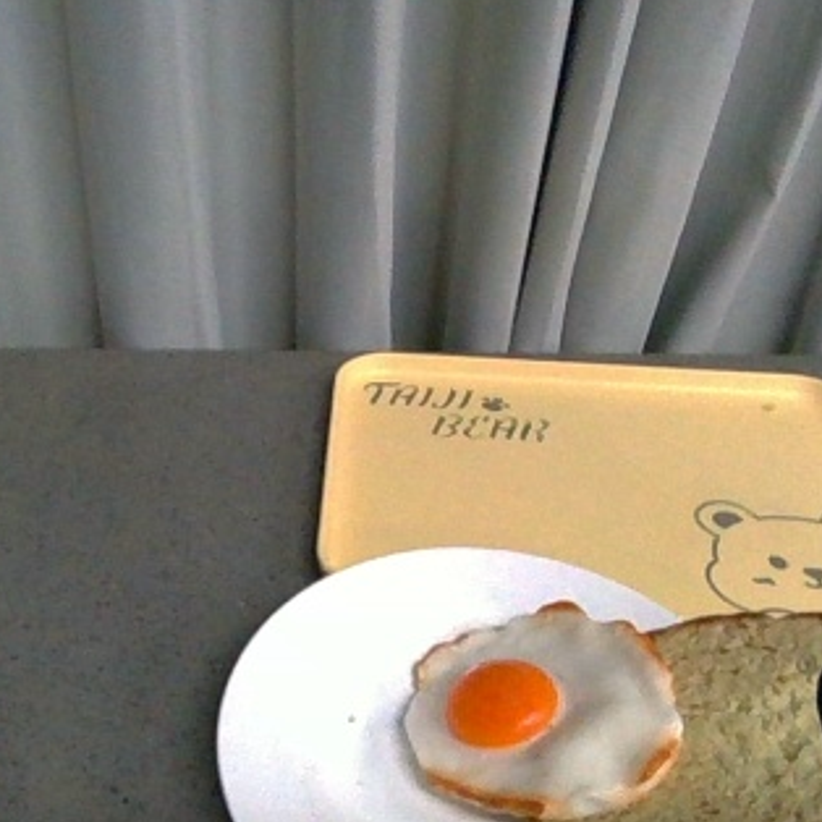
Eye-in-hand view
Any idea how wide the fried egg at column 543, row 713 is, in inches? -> The fried egg at column 543, row 713: about 3.7 inches.
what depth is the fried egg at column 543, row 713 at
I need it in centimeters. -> Its depth is about 36.9 centimeters.
